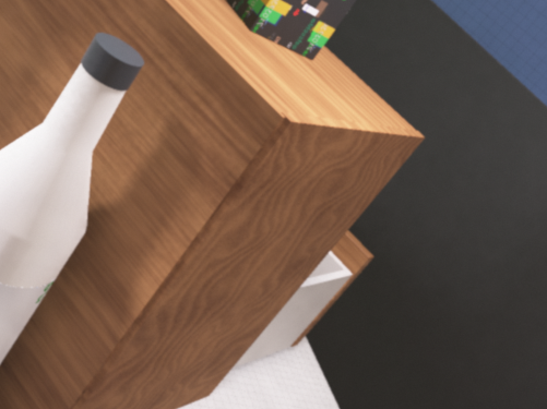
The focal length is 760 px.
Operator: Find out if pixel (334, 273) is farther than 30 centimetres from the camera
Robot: Yes.
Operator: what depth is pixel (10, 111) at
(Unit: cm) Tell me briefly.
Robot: About 54.6 centimetres from the camera.
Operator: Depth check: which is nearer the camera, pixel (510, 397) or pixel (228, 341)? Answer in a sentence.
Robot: Pixel (228, 341) is the nearer one.
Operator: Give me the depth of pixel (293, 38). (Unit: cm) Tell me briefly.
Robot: Close to 55.3 centimetres.
